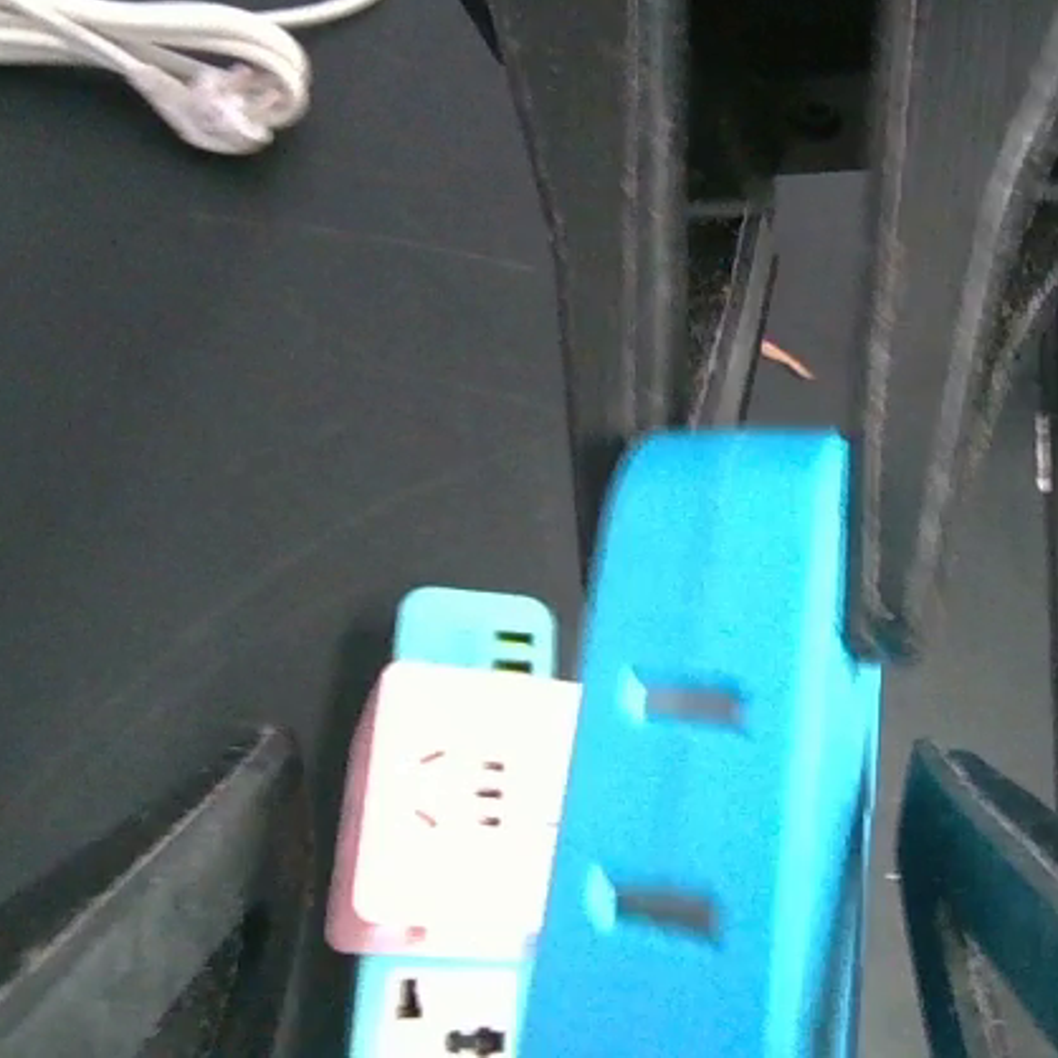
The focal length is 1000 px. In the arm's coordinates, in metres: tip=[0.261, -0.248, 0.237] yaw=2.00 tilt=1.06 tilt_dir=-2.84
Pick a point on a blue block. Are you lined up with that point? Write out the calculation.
Blue block: at (702, 932)
Going straight down, the gripper lands at: (605, 801)
Error right in the image ≈ -0.001 m
Error up in the image ≈ -0.016 m
Image right, in the arm's axes = (cos(yaw), sin(yaw)) = (cos(2.00), sin(2.00)) = (-0.416, 0.909)
Image up, in the arm's axes = (-sin(yaw), cos(yaw)) = (-0.909, -0.416)
Move = error right × image right + error up × image up = -0.001 × (-0.416, 0.909) + (-0.016) × (-0.909, -0.416) = (0.015, 0.006) m
Target = tip + move = (0.261, -0.248) + (0.015, 0.006) = (0.276, -0.242) m
Length of the move = √(0.015² + 0.006²) = 0.016 m
Lined up (within 0.02 m)? 0.016 < 0.02, so yes
